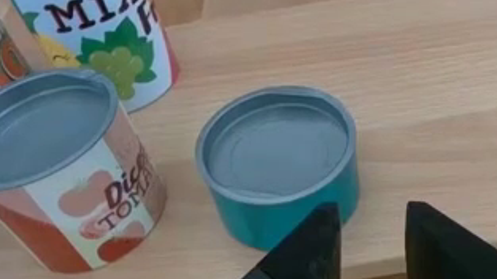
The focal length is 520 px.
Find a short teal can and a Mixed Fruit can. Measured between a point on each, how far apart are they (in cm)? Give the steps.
Short teal can: pixel (278, 159), depth ≈ 20.6 cm
Mixed Fruit can: pixel (89, 8), depth ≈ 23.5 cm
Difference across the image ≈ 11.2 cm
Depth difference = 23.5 − 20.6 = 2.9 cm
Straight-line distance = √(difference across the image² + depth difference²) = √(11.2² + 2.9²) = 11.6 cm
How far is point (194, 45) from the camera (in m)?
0.32
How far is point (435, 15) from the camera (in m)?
0.31
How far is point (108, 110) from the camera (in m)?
0.20
